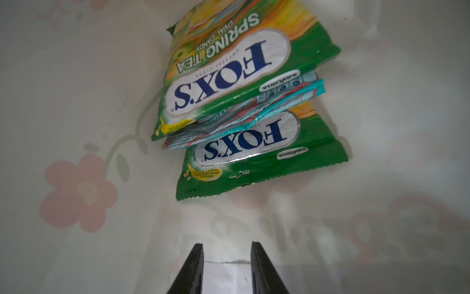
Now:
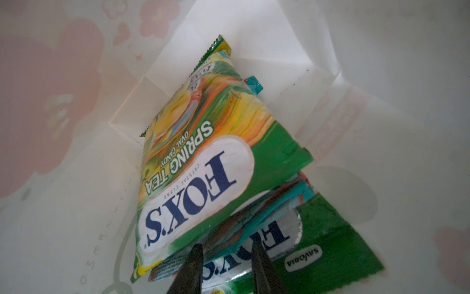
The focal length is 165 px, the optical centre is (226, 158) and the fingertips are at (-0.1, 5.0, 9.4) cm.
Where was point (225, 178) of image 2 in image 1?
[263, 59]
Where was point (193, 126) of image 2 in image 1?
[240, 16]
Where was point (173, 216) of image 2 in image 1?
[203, 91]
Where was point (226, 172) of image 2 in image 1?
[264, 56]
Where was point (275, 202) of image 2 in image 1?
[292, 94]
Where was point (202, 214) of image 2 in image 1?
[233, 87]
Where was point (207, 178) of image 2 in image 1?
[245, 60]
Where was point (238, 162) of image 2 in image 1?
[277, 50]
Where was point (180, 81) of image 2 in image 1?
out of view
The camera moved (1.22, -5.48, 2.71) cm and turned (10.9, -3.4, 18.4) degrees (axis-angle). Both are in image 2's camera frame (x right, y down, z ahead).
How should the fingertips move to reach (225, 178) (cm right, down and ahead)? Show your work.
In image 1: (263, 59)
Lens distortion: small, but non-square pixels can throw off triangulation
Estimated depth ≈ 9.3 cm
Right of the camera = (x - centre x) × depth / focal length = (225 - 226) × 9.3 / 165 = -0.1 cm
Down from the camera = (y - centre y) × depth / focal length = (178 - 158) × 9.3 / 165 = 1.1 cm
From the fingertips = (right, down, depth) - fingertips = (-0.1, 1.1, 9.3) - (-0.1, 5.0, 9.4) = (0.0, -3.9, -0.1) cm
Between the fingers? no
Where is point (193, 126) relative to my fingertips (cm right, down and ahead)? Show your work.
In image 1: (240, 16)
Lens distortion: small, but non-square pixels can throw off triangulation
Estimated depth ≈ 11.9 cm
Right of the camera ≈ -2.4 cm
Down from the camera ≈ -2.1 cm
From the fingertips = (right, down, depth) - fingertips = (-2.4, -2.1, 11.9) - (-0.1, 5.0, 9.4) = (-2.3, -7.1, 2.5) cm
Between the fingers? no
